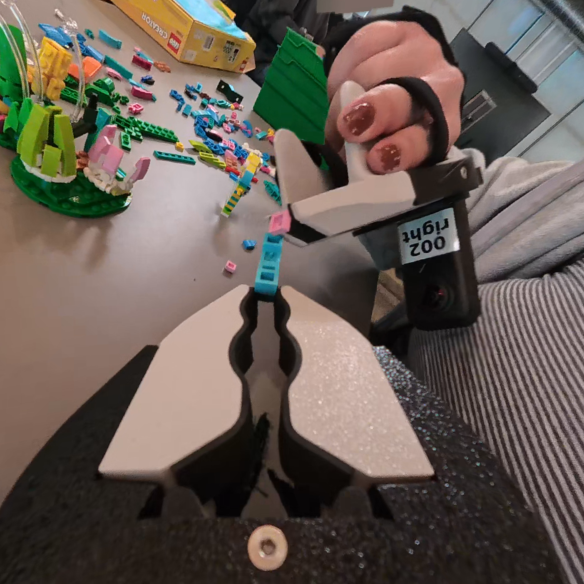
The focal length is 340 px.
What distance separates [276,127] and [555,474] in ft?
2.067

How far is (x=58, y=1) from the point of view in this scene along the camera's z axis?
0.419 m

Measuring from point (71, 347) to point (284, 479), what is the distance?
5.26 inches

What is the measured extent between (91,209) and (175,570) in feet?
0.763

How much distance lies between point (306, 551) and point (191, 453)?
0.090 feet

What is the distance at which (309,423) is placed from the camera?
0.072m

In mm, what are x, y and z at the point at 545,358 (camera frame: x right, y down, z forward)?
(160, 44, 228)

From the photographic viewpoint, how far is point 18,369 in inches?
5.32

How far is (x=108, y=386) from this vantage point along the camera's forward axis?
0.076 m

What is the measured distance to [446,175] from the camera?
0.534ft

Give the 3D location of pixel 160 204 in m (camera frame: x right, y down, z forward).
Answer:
(-0.113, -0.072, 0.278)

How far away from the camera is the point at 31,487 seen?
0.177 ft

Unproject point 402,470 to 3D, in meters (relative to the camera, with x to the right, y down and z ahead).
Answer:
(0.021, 0.034, 0.064)

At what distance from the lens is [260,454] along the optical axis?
0.600 feet

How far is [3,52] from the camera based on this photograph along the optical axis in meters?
0.201

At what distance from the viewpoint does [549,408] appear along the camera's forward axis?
0.206 meters

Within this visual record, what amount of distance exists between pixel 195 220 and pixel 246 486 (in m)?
0.217
